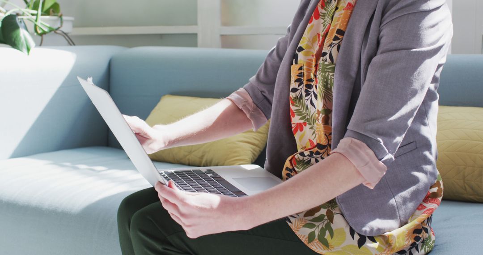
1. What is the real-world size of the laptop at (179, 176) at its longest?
33 centimeters.
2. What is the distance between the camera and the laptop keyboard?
134 centimeters.
